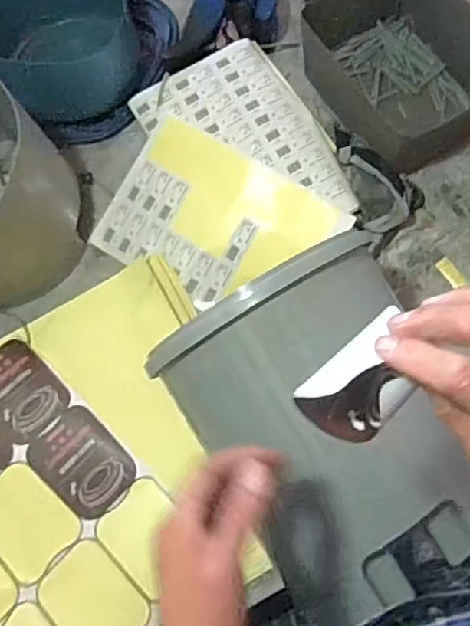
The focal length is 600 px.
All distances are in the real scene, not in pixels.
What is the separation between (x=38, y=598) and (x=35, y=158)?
1.445 feet

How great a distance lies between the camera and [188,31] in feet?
2.578

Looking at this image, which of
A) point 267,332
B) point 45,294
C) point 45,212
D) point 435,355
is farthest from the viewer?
point 45,294

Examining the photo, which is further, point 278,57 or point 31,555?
point 278,57

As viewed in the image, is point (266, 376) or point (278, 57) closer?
point (266, 376)

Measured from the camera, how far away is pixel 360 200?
2.354 ft

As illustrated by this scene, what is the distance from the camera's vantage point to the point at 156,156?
743 millimetres

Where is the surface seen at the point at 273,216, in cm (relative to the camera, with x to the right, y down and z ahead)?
(4.7, -11.8, 70.8)

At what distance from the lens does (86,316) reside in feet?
2.459

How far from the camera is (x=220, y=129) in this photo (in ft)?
2.428

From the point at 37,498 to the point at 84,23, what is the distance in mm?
577

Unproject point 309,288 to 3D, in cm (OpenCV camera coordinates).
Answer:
(6.0, -2.1, 47.0)

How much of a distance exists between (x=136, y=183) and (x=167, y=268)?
0.384ft

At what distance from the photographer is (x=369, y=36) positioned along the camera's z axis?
0.789m

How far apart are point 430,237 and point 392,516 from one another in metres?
0.380

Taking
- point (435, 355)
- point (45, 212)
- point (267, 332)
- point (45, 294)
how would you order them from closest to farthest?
1. point (435, 355)
2. point (267, 332)
3. point (45, 212)
4. point (45, 294)

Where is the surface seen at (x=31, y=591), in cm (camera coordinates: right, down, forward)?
(-19.4, 26.5, 68.5)

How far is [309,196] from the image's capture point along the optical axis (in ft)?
2.275

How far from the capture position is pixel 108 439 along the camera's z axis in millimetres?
710

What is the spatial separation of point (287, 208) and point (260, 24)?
282mm

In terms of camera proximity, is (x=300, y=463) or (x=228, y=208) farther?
(x=228, y=208)

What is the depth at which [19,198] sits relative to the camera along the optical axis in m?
0.638

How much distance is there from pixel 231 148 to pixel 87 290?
0.242 metres
